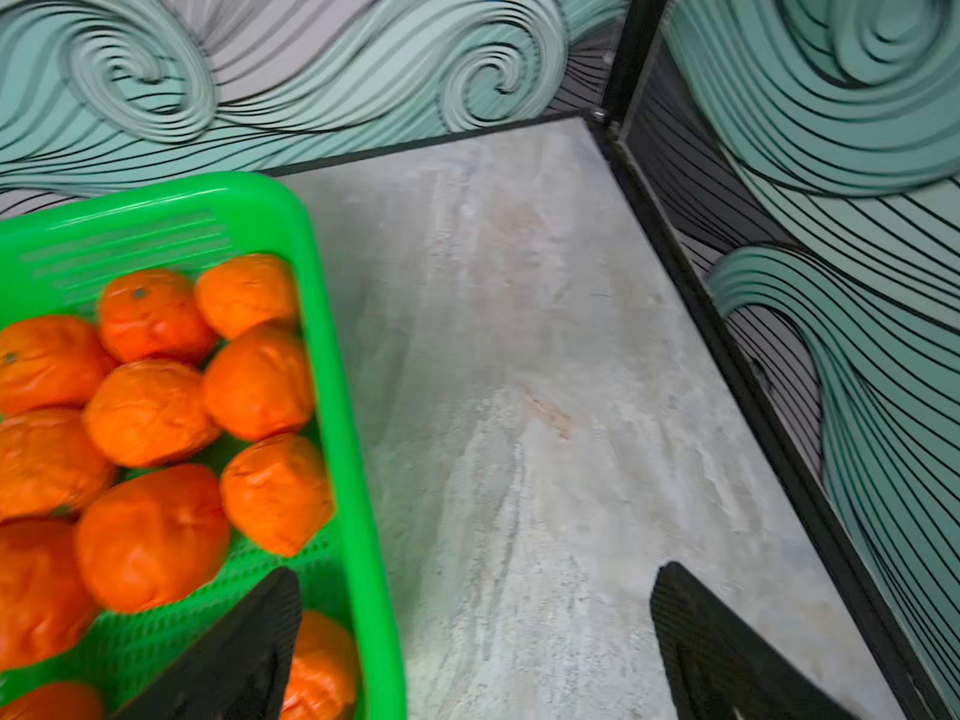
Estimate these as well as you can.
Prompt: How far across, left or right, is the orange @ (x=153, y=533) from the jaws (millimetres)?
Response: The lateral move that lines the hand up with the orange @ (x=153, y=533) is 174mm to the left.

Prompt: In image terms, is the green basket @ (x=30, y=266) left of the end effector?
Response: Yes.

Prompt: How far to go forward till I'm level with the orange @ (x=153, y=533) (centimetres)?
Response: In the pointing direction, the distance still to close between the jaws and the orange @ (x=153, y=533) is 9.4cm.

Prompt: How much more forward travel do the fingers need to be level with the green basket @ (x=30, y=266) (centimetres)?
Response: Along the tool axis, the green basket @ (x=30, y=266) sits beyond the tool tip by 21.6cm.

